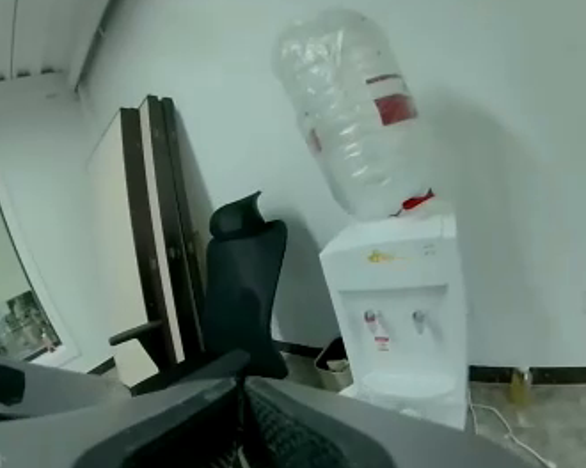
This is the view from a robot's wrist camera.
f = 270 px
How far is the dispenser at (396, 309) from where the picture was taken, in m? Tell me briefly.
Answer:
The dispenser at (396, 309) appears at a camera distance of 0.566 metres.
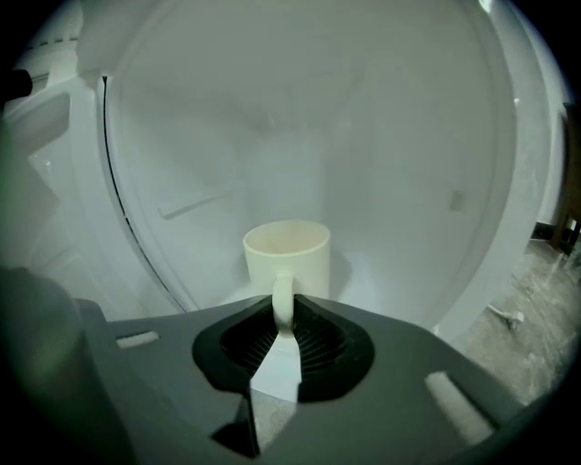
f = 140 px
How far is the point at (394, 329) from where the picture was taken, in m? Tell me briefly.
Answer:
The point at (394, 329) appears at a camera distance of 0.055 metres.
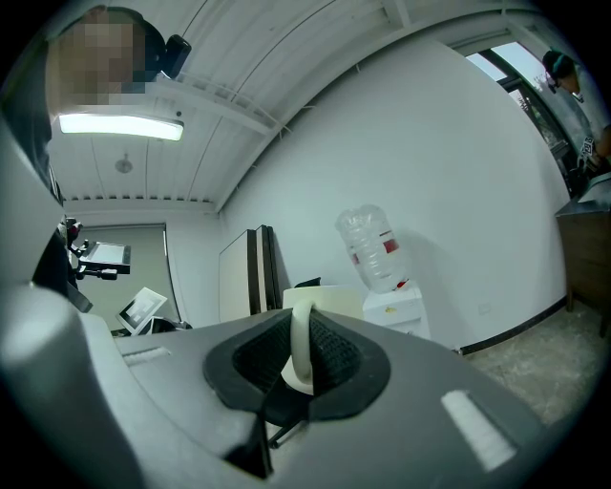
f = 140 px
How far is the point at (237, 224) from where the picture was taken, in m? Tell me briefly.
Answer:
The point at (237, 224) appears at a camera distance of 2.136 metres.
